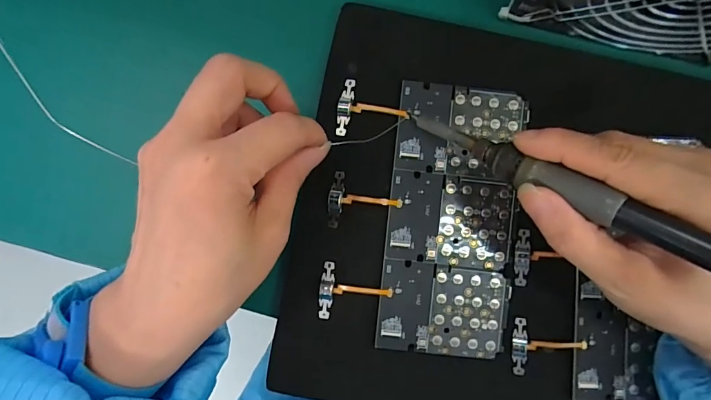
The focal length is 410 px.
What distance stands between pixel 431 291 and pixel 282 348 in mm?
100

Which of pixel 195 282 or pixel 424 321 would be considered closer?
pixel 195 282

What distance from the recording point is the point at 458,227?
10.13 inches

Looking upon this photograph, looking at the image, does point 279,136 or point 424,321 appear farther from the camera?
point 424,321

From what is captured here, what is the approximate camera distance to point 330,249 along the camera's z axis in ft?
0.854

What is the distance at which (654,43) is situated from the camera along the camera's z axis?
0.257 m

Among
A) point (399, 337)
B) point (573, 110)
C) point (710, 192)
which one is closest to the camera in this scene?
point (710, 192)

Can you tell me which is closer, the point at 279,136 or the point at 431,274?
the point at 279,136

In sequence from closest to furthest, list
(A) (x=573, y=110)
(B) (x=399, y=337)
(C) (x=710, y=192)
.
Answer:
(C) (x=710, y=192), (B) (x=399, y=337), (A) (x=573, y=110)

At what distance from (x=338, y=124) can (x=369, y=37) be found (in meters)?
0.066

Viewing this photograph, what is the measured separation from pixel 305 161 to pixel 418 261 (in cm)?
9.9

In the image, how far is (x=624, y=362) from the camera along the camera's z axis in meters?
0.257

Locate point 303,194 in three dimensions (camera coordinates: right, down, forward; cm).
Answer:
(-3.3, -0.4, 26.0)

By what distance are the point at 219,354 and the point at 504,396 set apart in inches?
7.13

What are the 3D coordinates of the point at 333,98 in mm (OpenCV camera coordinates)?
(-14, -63, 259)

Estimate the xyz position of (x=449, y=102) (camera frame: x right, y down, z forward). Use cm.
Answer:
(5.8, -6.1, 25.7)

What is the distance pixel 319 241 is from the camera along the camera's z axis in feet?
0.854

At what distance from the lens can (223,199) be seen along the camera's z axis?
0.518 feet

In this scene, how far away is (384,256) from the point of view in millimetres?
258

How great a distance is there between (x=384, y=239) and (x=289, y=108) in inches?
4.01

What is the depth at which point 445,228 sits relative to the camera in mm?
257

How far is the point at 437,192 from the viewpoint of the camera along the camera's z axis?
0.257m

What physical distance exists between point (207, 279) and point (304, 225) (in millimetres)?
99
